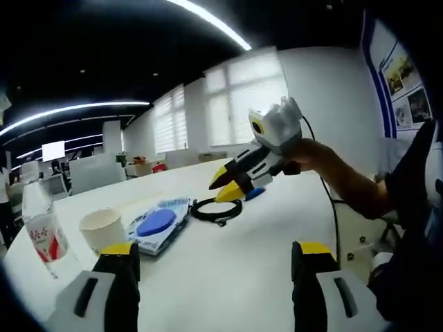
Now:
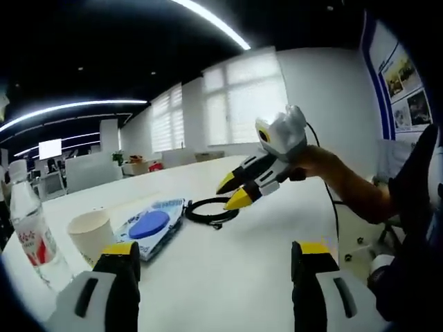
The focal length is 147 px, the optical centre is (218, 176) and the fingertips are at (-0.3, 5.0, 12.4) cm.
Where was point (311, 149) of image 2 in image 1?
[306, 142]
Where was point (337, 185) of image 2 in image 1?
[334, 181]
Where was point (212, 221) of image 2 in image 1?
[216, 219]
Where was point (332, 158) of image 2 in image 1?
[327, 151]
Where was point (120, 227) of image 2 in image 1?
[128, 225]
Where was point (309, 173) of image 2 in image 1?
[304, 167]
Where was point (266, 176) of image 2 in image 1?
[259, 169]
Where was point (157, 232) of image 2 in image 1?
[164, 230]
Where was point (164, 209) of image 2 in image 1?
[170, 208]
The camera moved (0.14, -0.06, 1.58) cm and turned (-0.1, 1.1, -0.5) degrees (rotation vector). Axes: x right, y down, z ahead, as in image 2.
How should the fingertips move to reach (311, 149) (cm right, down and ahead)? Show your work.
In image 1: (306, 142)
Lens distortion: too large to triangulate
Depth by eye ≈ 20.9 cm
Right of the camera ≈ 15.7 cm
Down from the camera ≈ -4.5 cm
Offset = (right, down, depth) - fingertips = (15.7, -4.5, 20.9) - (-0.3, 5.0, 12.4) = (16.0, -9.5, 8.5) cm
Between the fingers? no
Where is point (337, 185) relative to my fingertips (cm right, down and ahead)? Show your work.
In image 1: (334, 181)
Lens distortion: too large to triangulate
Depth by eye ≈ 20.9 cm
Right of the camera ≈ 22.4 cm
Down from the camera ≈ 1.8 cm
Offset = (right, down, depth) - fingertips = (22.4, 1.8, 20.9) - (-0.3, 5.0, 12.4) = (22.7, -3.2, 8.5) cm
Between the fingers? no
